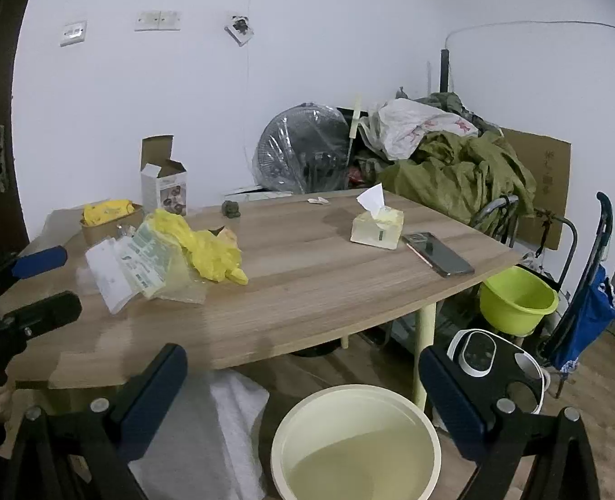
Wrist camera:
1. Range to the spot at pixel 283,308?
(A) 35 cm
(B) 58 cm
(A)
2. Range to the spot at pixel 260,47?
(A) 86 cm
(B) 170 cm
(C) 334 cm
(D) 656 cm
(A)
3. Range to the spot at pixel 183,181?
(A) 29 cm
(B) 137 cm
(C) 13 cm
(D) 63 cm
(D)
4. Range to the spot at pixel 365,159?
(A) 109 cm
(B) 195 cm
(A)
5. Range to the spot at pixel 403,61?
(A) 77 cm
(B) 136 cm
(B)
6. Range to the spot at pixel 224,236?
(A) 25 cm
(B) 43 cm
(B)
7. I want to know how far the spot at pixel 260,176 is from the camera.
(A) 107 cm
(B) 55 cm
(C) 28 cm
(A)
